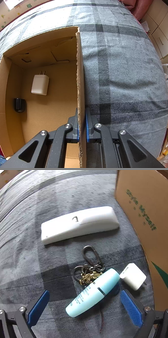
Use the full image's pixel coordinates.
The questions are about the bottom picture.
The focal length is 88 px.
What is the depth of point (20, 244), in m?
0.150
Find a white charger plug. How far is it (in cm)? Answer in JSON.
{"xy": [133, 276], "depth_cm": 10.3}
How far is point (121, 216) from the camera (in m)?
0.129
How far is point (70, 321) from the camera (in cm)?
12.4
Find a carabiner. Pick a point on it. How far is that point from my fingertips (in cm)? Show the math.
Where the fingertips would meet: at (84, 288), depth ≈ 13.1 cm
Carabiner: at (99, 263), depth ≈ 13.0 cm
Forward = object depth − fingertip depth = 13.0 − 13.1 = -0.1 cm
Right of the fingertips ≈ 2.3 cm
Down from the fingertips ≈ -3.7 cm
Distance = √(forward² + right² + down²) = √((-0.1)² + 2.3² + (-3.7)²) = 4.4 cm
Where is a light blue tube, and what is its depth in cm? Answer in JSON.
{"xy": [93, 293], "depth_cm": 10.4}
